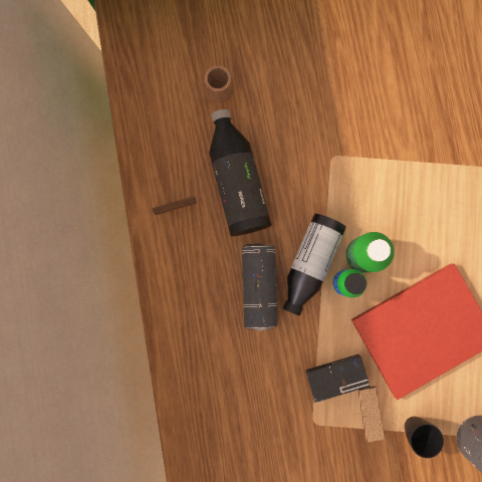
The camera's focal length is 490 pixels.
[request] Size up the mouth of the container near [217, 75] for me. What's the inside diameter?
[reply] Around 33 mm.
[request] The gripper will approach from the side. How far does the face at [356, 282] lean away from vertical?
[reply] Around 90 degrees.
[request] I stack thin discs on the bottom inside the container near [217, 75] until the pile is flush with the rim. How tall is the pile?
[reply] Around 48 mm.
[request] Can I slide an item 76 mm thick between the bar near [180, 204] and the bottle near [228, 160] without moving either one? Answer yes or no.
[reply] No.
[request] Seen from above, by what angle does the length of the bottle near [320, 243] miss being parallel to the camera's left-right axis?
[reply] Around 66 degrees.
